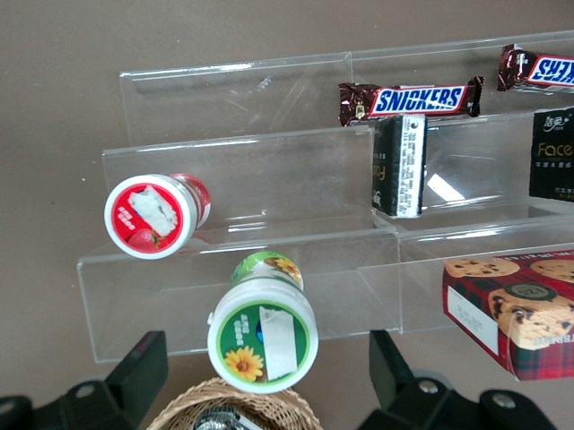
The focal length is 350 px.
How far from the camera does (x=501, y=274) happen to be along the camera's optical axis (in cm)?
21.7

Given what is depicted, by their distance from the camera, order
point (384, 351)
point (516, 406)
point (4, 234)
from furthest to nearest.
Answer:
point (4, 234) > point (384, 351) > point (516, 406)

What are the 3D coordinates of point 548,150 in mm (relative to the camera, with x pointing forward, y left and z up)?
(283, -213, 54)

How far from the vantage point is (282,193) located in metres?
0.385

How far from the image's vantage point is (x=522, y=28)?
374 mm

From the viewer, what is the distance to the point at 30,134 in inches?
14.57

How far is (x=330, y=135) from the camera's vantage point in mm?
372

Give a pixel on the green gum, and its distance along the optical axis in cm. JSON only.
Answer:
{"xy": [263, 334], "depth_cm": 16.6}

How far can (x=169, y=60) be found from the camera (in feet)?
1.197

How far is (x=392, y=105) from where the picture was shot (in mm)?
335

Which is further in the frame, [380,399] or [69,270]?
[69,270]

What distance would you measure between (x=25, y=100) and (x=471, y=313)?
1.513ft

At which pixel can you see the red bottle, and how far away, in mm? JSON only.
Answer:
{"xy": [153, 213], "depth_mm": 218}

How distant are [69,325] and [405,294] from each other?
1.256 feet

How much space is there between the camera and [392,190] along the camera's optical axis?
25.4 centimetres

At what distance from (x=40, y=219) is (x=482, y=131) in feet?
1.619

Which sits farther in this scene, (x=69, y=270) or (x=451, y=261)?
(x=69, y=270)

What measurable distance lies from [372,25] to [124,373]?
390 millimetres

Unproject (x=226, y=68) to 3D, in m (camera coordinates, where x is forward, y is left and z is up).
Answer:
(0.368, 0.069, 0.158)
